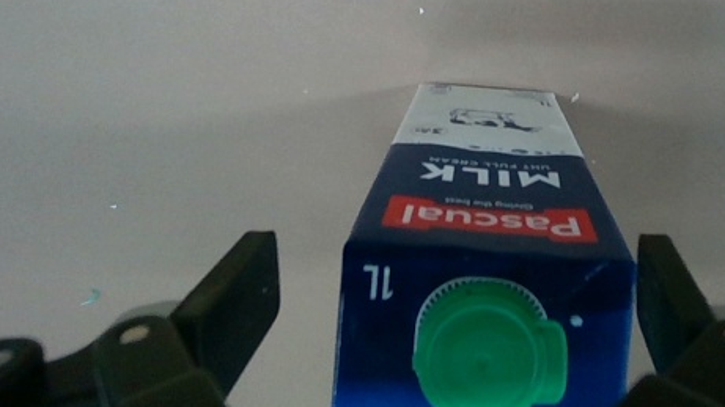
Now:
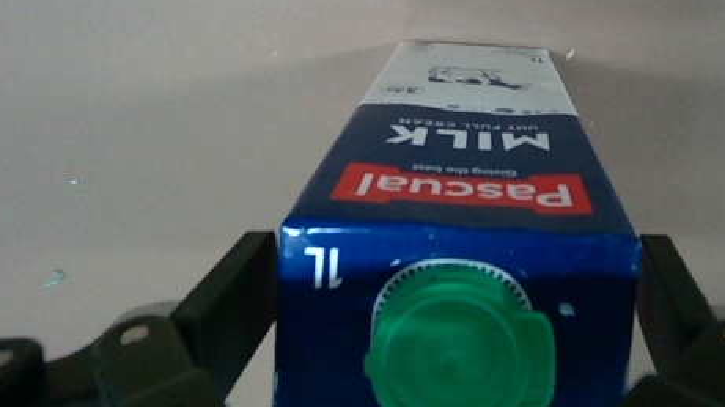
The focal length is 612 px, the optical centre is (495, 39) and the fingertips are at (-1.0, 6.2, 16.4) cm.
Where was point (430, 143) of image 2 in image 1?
[457, 179]
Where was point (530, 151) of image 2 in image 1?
[544, 188]
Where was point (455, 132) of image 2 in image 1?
[478, 170]
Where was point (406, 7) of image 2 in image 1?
[426, 51]
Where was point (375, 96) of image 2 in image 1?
[405, 136]
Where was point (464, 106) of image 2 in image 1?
[484, 146]
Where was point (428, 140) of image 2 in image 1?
[456, 177]
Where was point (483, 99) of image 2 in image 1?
[500, 141]
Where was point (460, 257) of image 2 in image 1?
[489, 276]
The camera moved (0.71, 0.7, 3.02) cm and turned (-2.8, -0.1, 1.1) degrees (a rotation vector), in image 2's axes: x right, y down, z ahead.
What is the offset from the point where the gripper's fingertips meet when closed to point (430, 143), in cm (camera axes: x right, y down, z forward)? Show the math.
Same point in image 1: (457, 179)
Lens distortion: small
Without the rotation = (457, 179) rotated by (2.8, 0.1, -1.1) degrees = (461, 149)
Disparity in x = 461 - 430 = 31 px
Pixels from centre = 461 - 495 = -34 px
Depth = (focal length × move right - pixels from centre × move ahead) / disparity = (612 × 0.71 - (-34) × 3.02) / 31 = (434.52 - (-102.68)) / 31 = 537.2 / 31 = 17.3 cm
Right of the camera = (x - centre x) × depth / focal length = (430 - 495) × 17.3 / 612 = -1.8 cm
Down from the camera = (y - centre y) × depth / focal length = (143 - 39) × 17.3 / 612 = 2.9 cm
Offset = (right, down, depth) - fingertips = (-1.8, 2.9, 17.3) - (-1.0, 6.2, 16.4) = (-0.8, -3.3, 0.9) cm
If I closed now, would that point be between the fingertips? no
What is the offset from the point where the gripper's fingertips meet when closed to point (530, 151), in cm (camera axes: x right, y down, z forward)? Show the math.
Same point in image 1: (544, 188)
Lens distortion: small
Without the rotation = (544, 188) rotated by (2.8, 0.1, -1.1) degrees = (547, 156)
Disparity in x = 547 - 530 = 17 px
Pixels from centre = 547 - 495 = 52 px
Depth = (focal length × move right - pixels from centre × move ahead) / disparity = (612 × 0.71 - 52 × 3.02) / 17 = (434.52 - 157.04) / 17 = 277.48 / 17 = 16.3 cm
Right of the camera = (x - centre x) × depth / focal length = (530 - 495) × 16.3 / 612 = 0.9 cm
Down from the camera = (y - centre y) × depth / focal length = (151 - 39) × 16.3 / 612 = 3.0 cm
Offset = (right, down, depth) - fingertips = (0.9, 3.0, 16.3) - (-1.0, 6.2, 16.4) = (1.9, -3.2, -0.1) cm
If I closed now, would that point be between the fingertips? no
